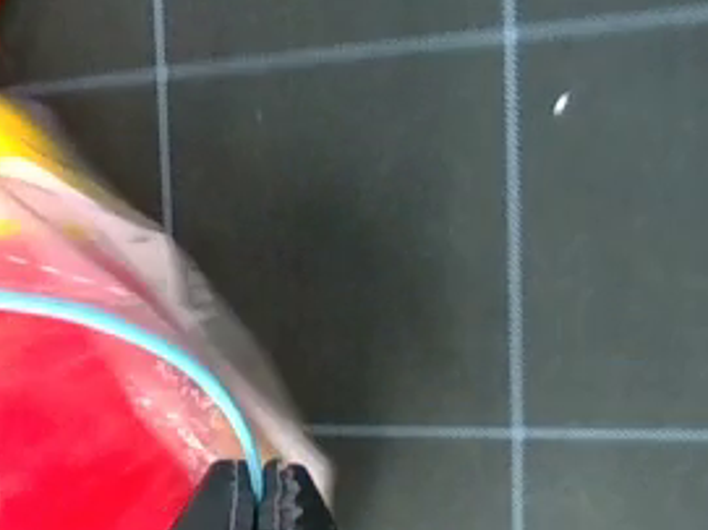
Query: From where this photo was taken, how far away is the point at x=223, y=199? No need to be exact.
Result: Along the camera's viewing axis, the point at x=223, y=199 is 309 millimetres out.
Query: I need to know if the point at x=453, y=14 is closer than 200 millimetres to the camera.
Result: No
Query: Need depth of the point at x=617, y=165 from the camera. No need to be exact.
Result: The depth at the point at x=617, y=165 is 279 millimetres.
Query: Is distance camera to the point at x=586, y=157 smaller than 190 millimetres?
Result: No
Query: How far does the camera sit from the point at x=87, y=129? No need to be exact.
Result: The point at x=87, y=129 lies at roughly 321 millimetres from the camera.
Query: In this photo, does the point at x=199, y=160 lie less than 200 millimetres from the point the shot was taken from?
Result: No
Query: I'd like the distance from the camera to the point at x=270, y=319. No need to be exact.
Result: From the lens, the point at x=270, y=319 is about 305 millimetres away.
